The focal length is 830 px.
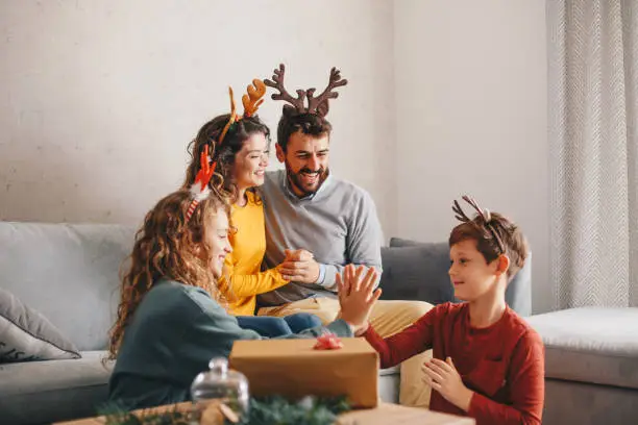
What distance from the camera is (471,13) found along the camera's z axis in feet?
13.3

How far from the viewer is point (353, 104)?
4.03 meters

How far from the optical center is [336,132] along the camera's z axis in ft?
12.8

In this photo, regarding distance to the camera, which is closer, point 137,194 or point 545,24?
point 137,194

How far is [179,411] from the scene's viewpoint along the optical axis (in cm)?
131

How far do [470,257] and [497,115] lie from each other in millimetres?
2117

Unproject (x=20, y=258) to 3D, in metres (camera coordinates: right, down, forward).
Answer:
(-0.87, 0.14, 2.42)

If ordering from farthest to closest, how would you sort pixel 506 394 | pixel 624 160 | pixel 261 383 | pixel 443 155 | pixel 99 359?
1. pixel 443 155
2. pixel 624 160
3. pixel 99 359
4. pixel 506 394
5. pixel 261 383

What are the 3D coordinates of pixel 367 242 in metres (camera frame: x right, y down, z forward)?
(0.16, 0.10, 2.80)

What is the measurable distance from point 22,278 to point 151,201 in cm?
85

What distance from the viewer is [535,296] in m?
3.81

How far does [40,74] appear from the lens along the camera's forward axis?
9.30 ft

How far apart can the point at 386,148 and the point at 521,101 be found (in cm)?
73

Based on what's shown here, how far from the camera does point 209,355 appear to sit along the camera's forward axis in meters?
1.59

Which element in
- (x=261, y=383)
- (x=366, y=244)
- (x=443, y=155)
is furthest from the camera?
(x=443, y=155)

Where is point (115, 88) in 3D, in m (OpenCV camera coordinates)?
(-0.75, -0.46, 3.04)

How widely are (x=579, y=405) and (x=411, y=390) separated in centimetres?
54

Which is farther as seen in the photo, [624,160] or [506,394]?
[624,160]

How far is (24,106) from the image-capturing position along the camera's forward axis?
2.80 metres

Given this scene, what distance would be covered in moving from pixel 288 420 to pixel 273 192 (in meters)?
1.61

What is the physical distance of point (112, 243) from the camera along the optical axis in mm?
2662

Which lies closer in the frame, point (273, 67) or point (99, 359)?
point (99, 359)

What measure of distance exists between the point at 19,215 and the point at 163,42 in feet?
2.87
